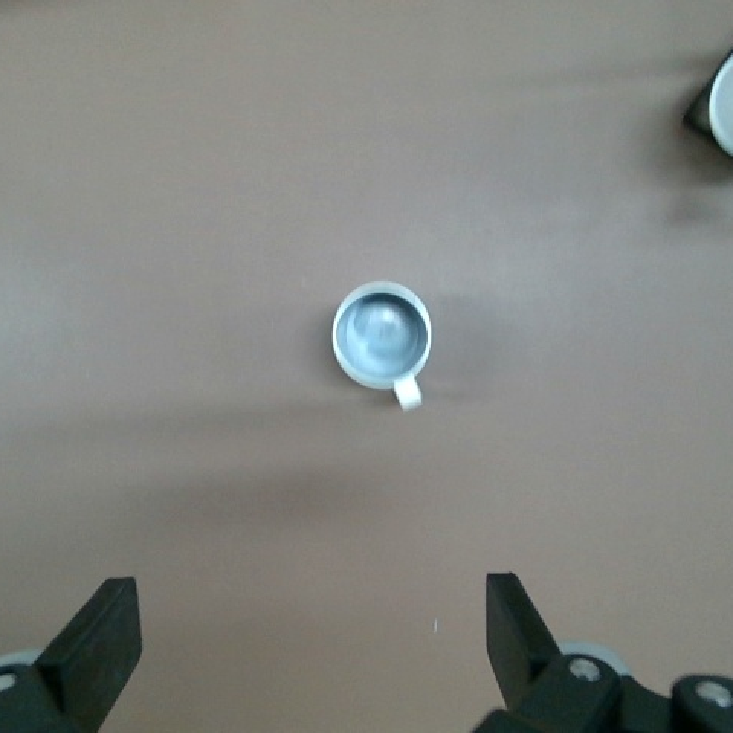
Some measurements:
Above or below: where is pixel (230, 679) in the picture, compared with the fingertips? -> In the picture, pixel (230, 679) is below the fingertips.
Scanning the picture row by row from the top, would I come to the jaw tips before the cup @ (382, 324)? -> No.
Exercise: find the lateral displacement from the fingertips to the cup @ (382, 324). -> It comes to 0.043 metres to the right.
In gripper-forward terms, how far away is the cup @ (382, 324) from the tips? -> 0.417 metres along the approach axis.
